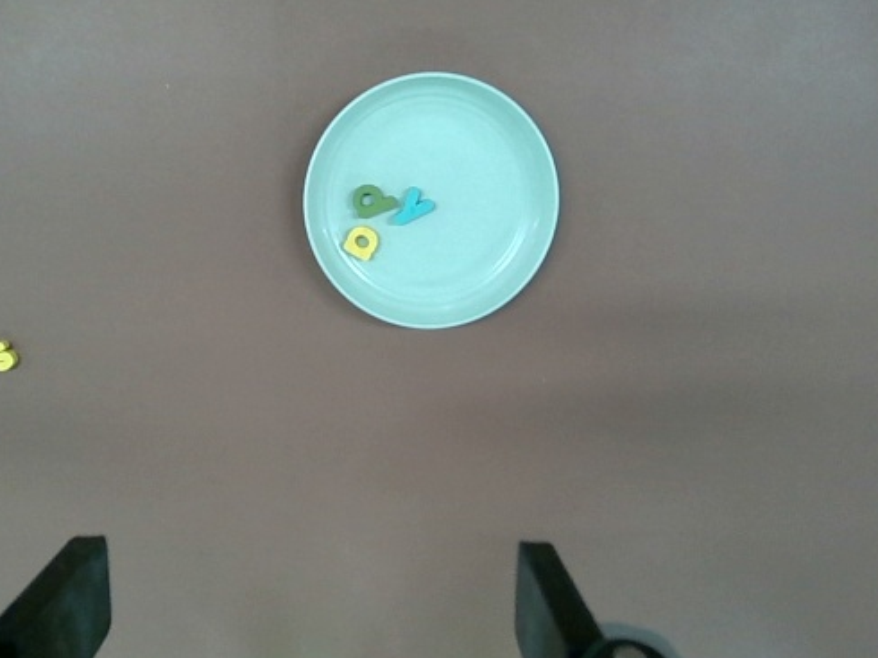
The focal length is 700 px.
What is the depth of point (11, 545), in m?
0.643
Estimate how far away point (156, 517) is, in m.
0.636
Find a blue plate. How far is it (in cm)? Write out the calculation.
Position in the image: (445, 135)
Opposite edges: (303, 200), (558, 200)
Apparent size = 558 - 303 = 255 px
Real size ~ 19.9 cm
Depth = focal length * real size / apparent size = 700 * 19.9 / 255 = 54.6 cm
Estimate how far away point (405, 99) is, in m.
0.537
